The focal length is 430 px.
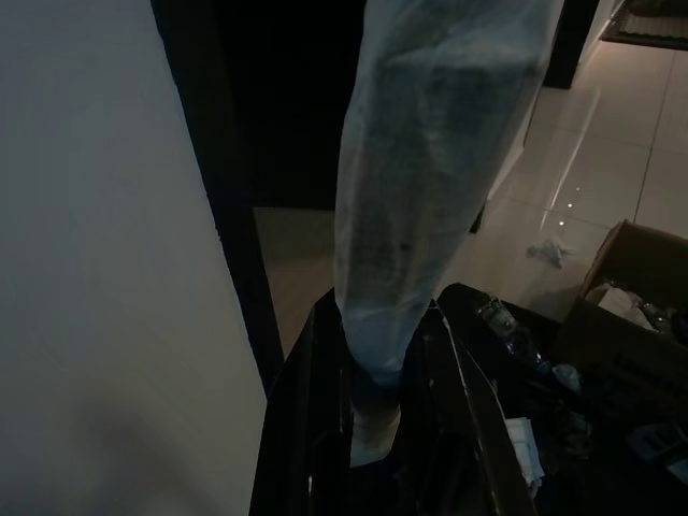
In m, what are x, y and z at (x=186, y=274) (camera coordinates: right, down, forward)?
(-0.110, 0.010, 0.295)

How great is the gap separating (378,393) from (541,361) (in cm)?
82.9

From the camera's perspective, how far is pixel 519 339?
836mm

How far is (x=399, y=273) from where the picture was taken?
0.206 feet

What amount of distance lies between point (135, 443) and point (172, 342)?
7.9cm

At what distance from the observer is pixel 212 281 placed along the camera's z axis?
0.320 m

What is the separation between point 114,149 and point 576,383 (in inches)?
32.11

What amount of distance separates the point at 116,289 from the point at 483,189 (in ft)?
0.805

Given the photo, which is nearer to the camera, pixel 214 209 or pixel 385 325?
pixel 385 325

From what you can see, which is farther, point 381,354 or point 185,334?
point 185,334

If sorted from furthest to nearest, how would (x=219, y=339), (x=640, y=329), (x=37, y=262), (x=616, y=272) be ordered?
(x=616, y=272) > (x=640, y=329) > (x=219, y=339) > (x=37, y=262)

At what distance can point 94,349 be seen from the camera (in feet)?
0.817

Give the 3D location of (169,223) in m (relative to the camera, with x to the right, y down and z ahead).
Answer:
(-0.111, -0.023, 0.266)

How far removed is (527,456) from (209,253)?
0.623 meters

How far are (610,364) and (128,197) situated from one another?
812mm

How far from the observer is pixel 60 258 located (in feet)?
0.697

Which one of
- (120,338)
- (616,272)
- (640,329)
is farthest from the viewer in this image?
(616,272)

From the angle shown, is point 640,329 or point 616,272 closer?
point 640,329

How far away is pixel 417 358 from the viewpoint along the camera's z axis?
0.072m

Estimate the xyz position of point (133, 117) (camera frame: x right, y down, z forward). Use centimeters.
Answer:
(-11.0, -7.4, 21.9)

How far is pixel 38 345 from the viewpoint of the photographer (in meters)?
0.218

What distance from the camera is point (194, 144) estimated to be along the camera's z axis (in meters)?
0.260

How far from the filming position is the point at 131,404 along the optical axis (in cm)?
29.2
